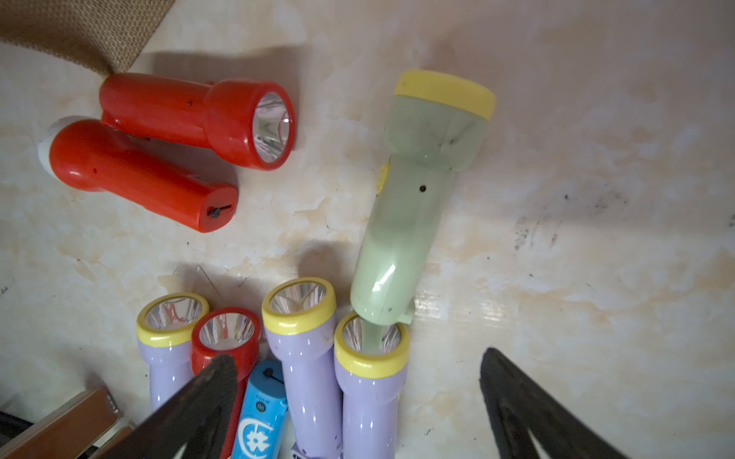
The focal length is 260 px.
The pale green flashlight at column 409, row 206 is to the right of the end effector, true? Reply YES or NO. YES
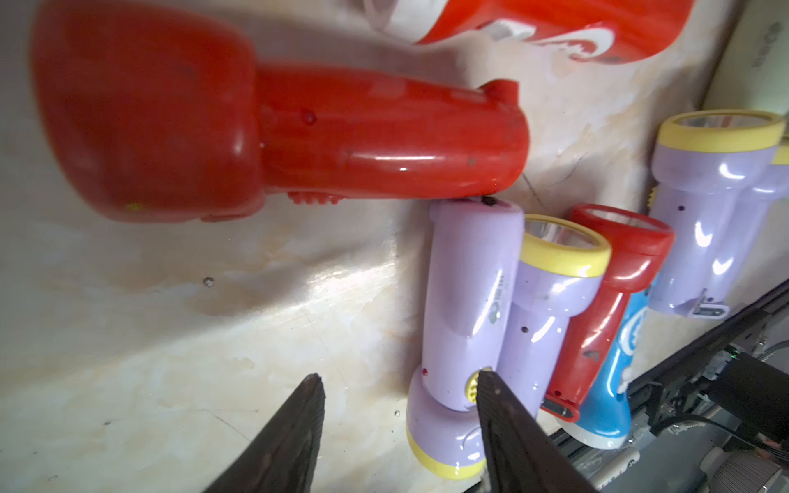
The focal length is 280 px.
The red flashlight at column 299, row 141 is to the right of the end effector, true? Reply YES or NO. NO
